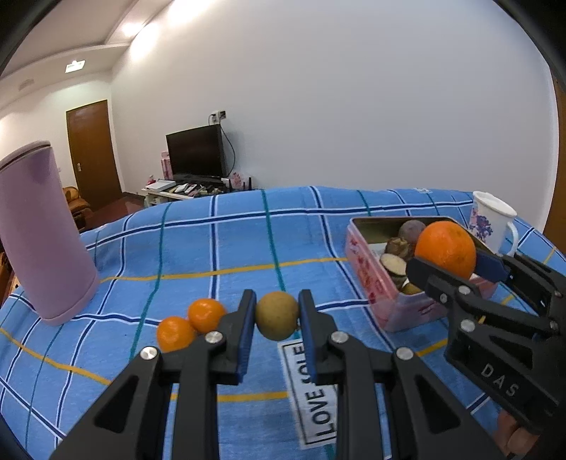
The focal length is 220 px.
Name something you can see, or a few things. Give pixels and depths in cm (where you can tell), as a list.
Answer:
- blue checked cloth (247, 241): 28.8 cm
- tall lilac canister (42, 230)
- small round brownish-yellow fruit (277, 315): 10.2 cm

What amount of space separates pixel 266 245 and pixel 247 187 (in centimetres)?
127.8

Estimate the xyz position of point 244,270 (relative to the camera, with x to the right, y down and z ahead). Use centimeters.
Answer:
(-3.9, 3.4, 26.3)

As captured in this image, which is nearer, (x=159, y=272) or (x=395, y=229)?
(x=159, y=272)

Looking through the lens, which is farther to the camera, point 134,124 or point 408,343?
point 134,124

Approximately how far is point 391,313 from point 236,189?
1.48 meters

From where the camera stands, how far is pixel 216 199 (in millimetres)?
321

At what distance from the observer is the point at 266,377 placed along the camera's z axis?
0.15m

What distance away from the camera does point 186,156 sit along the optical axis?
68.81 inches

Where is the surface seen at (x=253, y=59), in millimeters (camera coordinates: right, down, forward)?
(-168, -1322, 1145)

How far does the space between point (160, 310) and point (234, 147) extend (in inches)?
64.93

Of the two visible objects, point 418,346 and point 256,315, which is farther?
point 418,346

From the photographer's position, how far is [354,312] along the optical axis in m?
0.20

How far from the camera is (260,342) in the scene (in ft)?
0.58

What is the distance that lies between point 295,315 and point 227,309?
0.13 metres

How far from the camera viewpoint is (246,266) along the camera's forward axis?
0.875 ft

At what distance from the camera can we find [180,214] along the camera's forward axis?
0.982 feet

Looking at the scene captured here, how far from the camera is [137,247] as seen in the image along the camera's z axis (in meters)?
0.28
